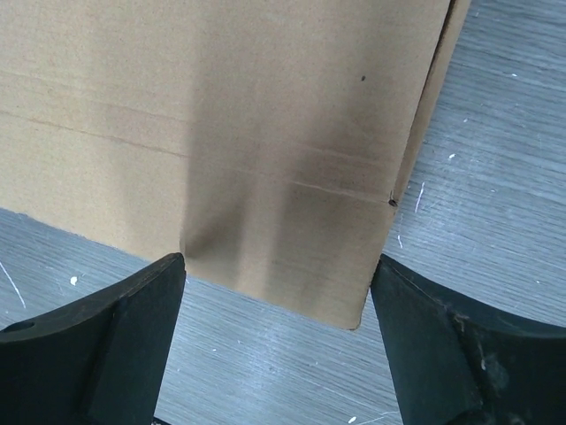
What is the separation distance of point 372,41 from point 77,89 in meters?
0.111

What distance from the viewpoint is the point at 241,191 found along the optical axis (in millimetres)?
132

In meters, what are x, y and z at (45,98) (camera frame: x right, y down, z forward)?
(-0.095, -0.048, 0.140)

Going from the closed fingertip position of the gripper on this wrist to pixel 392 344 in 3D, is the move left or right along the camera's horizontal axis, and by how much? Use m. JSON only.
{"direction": "right", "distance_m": 0.041}

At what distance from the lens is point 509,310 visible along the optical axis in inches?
7.42

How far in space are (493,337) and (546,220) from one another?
0.462 feet

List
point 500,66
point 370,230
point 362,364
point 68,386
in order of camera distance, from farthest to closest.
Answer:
1. point 362,364
2. point 500,66
3. point 370,230
4. point 68,386

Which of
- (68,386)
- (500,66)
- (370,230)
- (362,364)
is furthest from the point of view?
(362,364)

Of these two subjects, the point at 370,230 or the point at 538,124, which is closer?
the point at 370,230

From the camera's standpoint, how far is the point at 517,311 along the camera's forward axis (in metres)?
0.188

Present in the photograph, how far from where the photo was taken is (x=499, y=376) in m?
0.061

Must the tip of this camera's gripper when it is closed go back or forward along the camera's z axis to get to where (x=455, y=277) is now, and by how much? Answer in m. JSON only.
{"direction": "forward", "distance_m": 0.040}

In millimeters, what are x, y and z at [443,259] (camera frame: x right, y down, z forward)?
(90, 23, 188)

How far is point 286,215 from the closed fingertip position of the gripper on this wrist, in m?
0.027

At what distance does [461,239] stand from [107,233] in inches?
6.89

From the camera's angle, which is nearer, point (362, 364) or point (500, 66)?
point (500, 66)

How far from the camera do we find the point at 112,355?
0.285 feet

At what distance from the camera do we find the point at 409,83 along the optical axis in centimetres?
10.4

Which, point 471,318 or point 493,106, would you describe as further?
point 493,106

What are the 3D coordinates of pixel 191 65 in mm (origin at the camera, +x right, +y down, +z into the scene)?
(-30, -52, 119)

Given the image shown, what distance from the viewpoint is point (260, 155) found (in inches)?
4.91

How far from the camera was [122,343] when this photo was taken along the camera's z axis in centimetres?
9.2

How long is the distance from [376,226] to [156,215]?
0.292 ft

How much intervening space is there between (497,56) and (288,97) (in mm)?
102

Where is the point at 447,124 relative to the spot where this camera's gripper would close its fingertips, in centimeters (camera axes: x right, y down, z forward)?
(8.2, -6.1, 1.4)

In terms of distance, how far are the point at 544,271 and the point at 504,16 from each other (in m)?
0.124

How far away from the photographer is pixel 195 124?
12.7 centimetres
